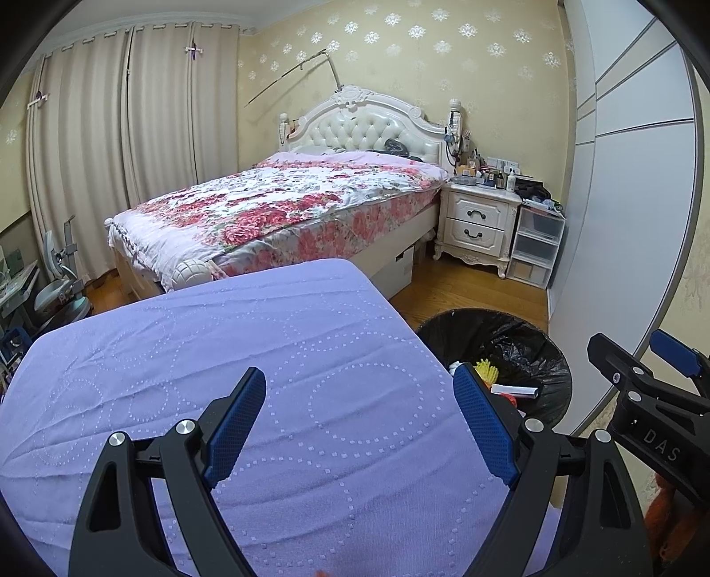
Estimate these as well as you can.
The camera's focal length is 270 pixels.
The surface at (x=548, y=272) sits 149.8 centimetres from the camera.
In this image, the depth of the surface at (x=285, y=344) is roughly 29.6 centimetres.
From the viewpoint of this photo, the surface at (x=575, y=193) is 114.8 centimetres away.
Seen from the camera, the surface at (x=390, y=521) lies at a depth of 13.9 centimetres.
